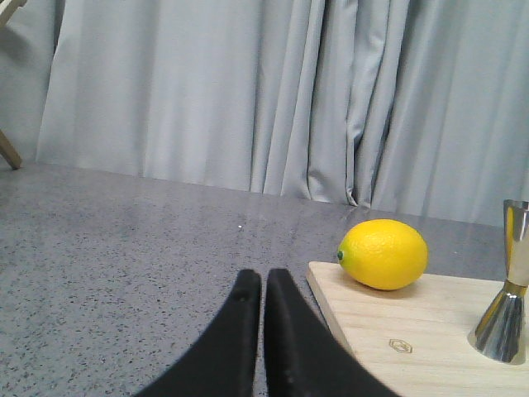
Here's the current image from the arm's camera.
how much up/down does the arm need to go, in the tool frame, to face the jigger straight on down 144 millimeters
Check whether the lemon sits less than 580 millimeters away from the jaw tips. yes
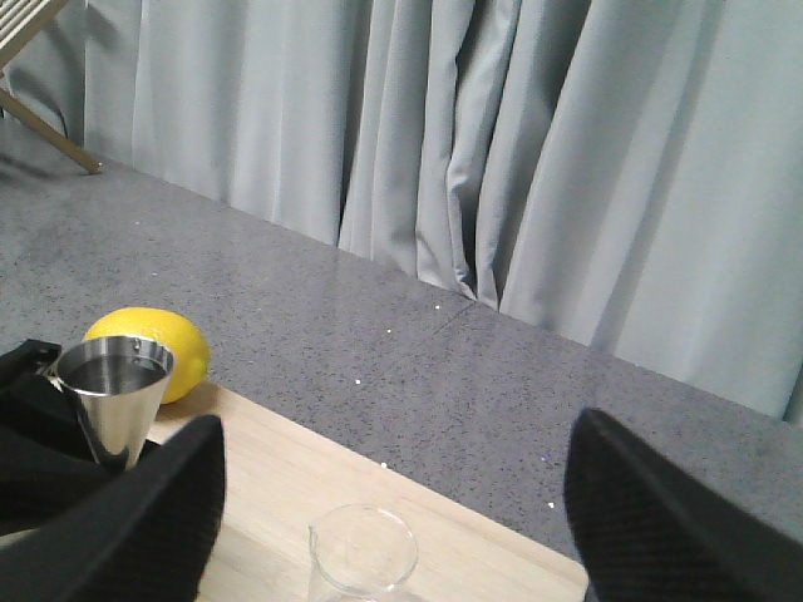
Check whether the jigger sits less than 300 millimeters away from the jaw tips. yes
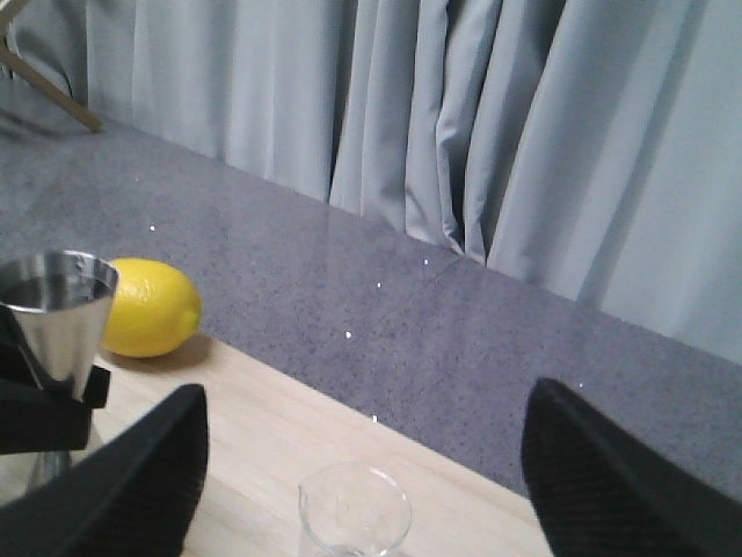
Check whether the lemon sits less than 180 millimeters away from the jaw tips. no
